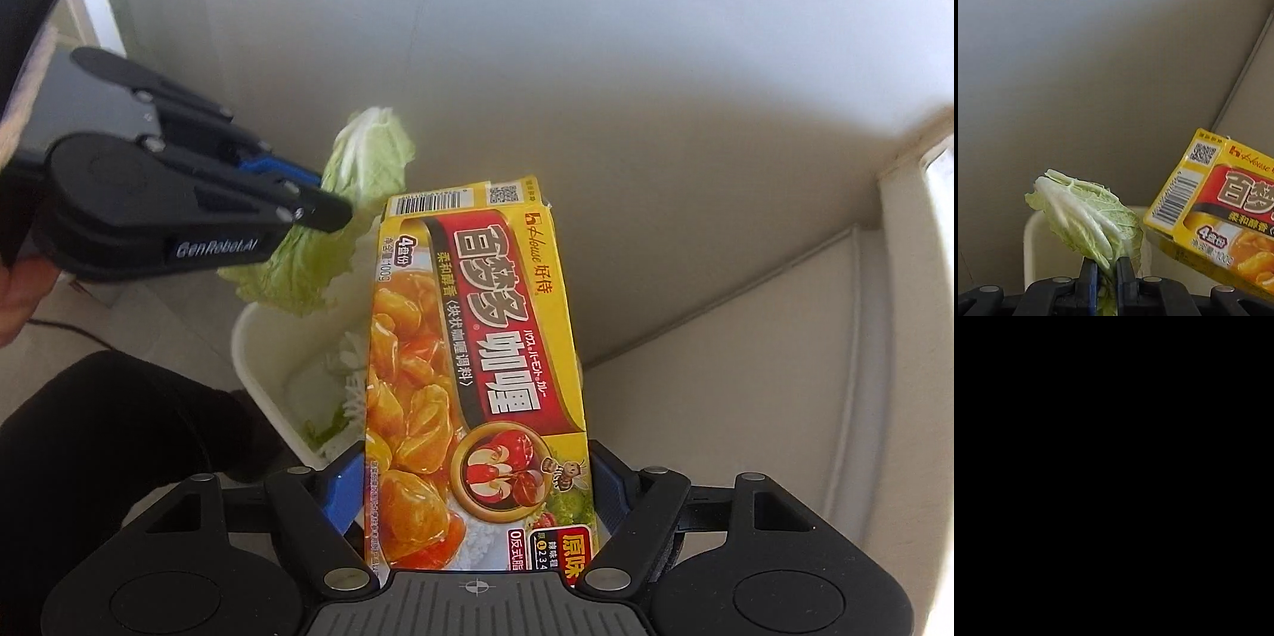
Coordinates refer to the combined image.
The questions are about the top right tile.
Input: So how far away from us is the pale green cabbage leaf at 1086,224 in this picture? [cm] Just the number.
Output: 12.0
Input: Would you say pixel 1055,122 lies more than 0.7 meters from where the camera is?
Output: no
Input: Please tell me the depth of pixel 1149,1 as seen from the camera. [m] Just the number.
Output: 0.232
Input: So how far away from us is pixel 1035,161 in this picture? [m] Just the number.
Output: 0.312
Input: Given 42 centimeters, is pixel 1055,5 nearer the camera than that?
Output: yes
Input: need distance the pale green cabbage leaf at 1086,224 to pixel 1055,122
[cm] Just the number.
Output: 18.0
